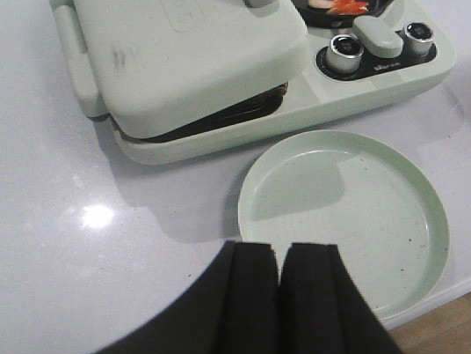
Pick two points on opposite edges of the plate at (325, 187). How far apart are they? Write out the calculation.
Actual span ≈ 18.6 cm
Opposite edges: (254, 164), (444, 264)
Span in pixels = sqrt((444 - 254)^2 + (264 - 164)^2) = 215 px
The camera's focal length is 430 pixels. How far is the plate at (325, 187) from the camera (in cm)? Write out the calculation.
Distance from the camera = focal length * actual span / span in pixels = 430 * 18.6 / 215 = 37.2 cm
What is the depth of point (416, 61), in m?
0.44
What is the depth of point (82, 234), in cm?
36.1
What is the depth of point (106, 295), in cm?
33.6
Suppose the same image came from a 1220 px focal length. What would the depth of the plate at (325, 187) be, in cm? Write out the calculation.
Distance from the camera = focal length * actual span / span in pixels = 1220 * 18.6 / 215 = 105.5 cm
